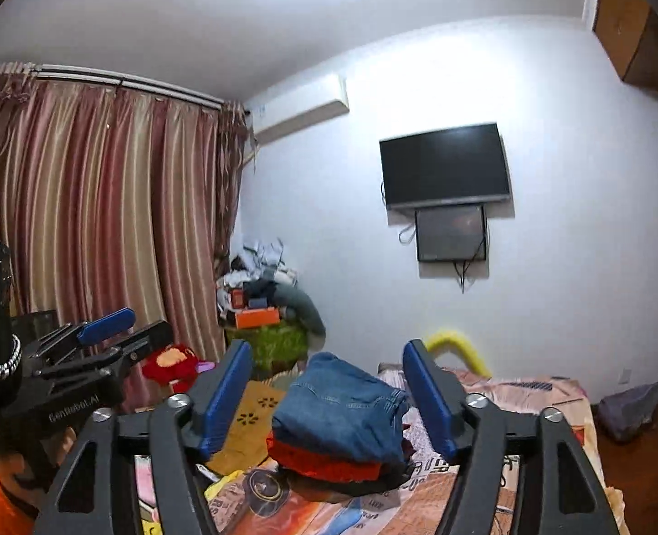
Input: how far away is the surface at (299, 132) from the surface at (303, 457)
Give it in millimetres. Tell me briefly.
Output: From the surface at (303, 457) to the surface at (299, 132) it is 1994 mm.
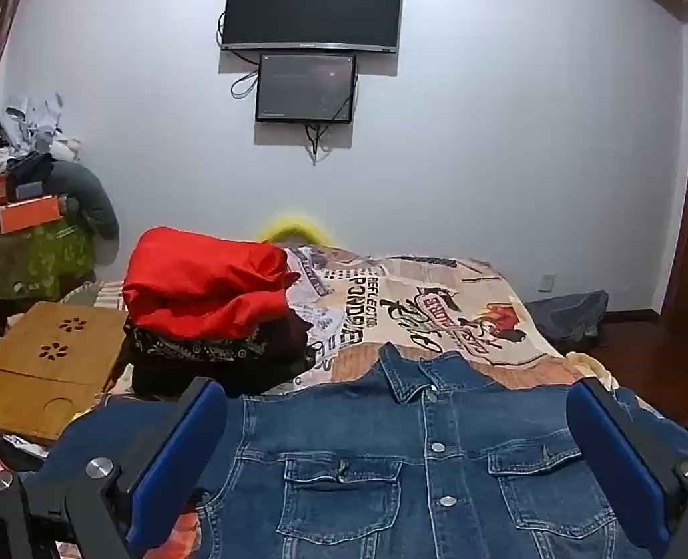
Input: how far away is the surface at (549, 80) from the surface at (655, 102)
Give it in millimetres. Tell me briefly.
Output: From the surface at (655, 102) to the surface at (549, 80) it is 695 mm.
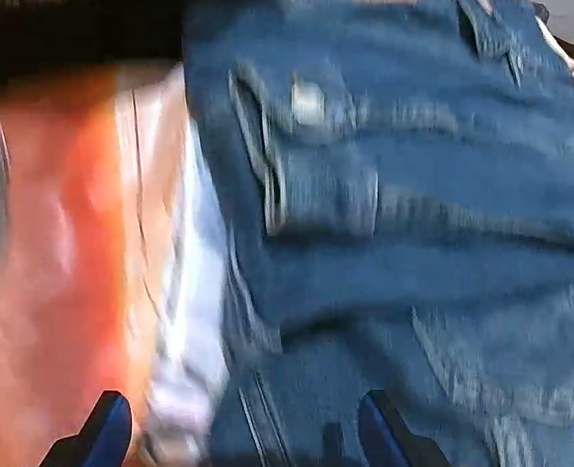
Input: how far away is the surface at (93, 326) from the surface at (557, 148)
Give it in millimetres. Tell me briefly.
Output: From the surface at (557, 148) to the surface at (93, 326) it is 309 mm.
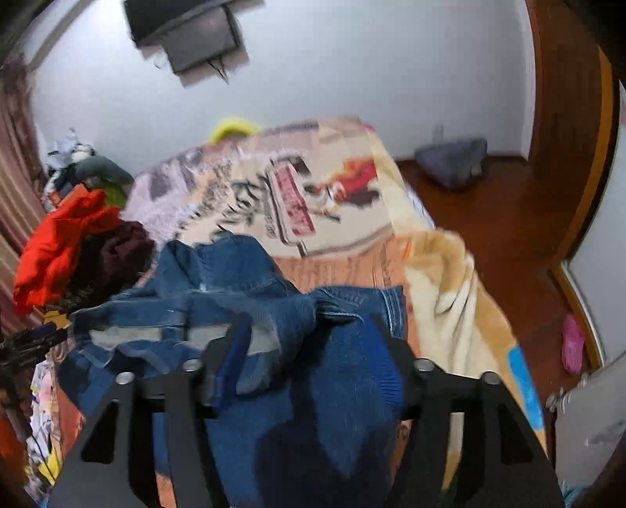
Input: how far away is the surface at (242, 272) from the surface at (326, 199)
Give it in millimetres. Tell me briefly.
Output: From the surface at (326, 199) to the surface at (242, 272) it is 234 mm.
